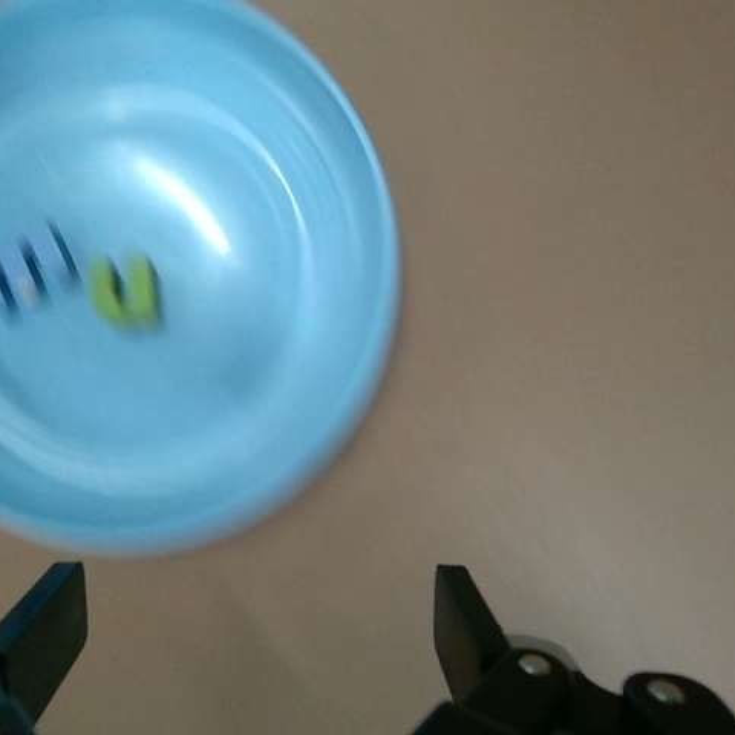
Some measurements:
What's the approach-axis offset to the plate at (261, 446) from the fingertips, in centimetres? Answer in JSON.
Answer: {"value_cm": 6}
